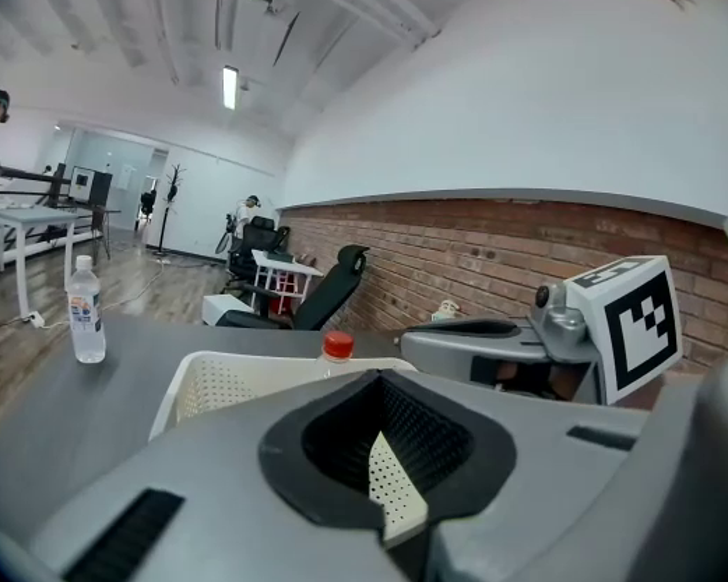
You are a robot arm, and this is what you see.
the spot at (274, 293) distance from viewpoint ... 1.428 m
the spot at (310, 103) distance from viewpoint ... 2.575 m
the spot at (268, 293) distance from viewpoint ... 1.392 m
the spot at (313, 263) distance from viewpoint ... 2.243 m
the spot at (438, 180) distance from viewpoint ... 0.837 m
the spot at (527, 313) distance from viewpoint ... 0.633 m
